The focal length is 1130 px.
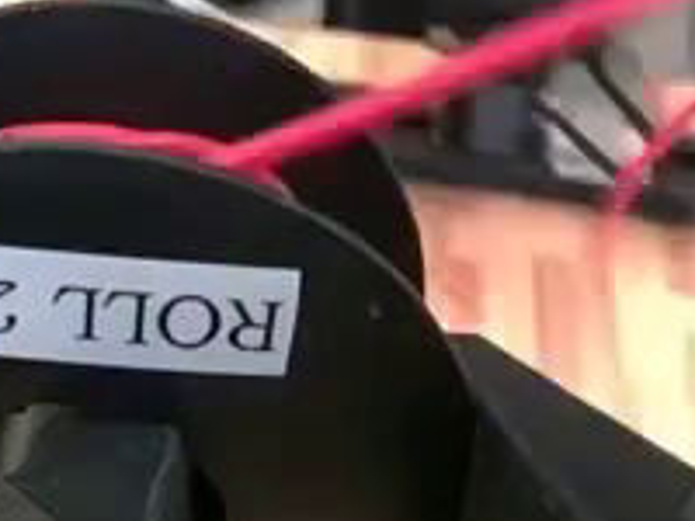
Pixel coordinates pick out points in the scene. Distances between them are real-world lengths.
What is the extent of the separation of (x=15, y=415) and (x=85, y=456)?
0.012 metres

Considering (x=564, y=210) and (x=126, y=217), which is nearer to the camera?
(x=126, y=217)

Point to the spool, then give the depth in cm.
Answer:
(53, 324), 8.4 cm

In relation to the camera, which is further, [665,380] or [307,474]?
[665,380]

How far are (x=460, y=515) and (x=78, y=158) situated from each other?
44 mm

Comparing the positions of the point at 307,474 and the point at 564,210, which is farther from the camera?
the point at 564,210

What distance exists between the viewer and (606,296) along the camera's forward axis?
553mm

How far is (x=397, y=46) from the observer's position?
74.9 cm

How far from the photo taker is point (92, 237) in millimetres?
82

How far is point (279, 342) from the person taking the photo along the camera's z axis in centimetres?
8.7

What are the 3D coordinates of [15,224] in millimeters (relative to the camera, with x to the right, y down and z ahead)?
(-25, -3, 81)

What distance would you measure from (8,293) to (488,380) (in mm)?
40

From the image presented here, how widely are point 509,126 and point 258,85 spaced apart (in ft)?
1.724

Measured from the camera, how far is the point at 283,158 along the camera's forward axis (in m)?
0.107

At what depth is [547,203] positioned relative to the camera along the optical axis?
24.36 inches

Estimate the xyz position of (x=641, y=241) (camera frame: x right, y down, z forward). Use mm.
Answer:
(148, -11, 597)

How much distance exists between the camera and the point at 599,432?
0.086 metres

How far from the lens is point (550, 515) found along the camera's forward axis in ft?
0.258
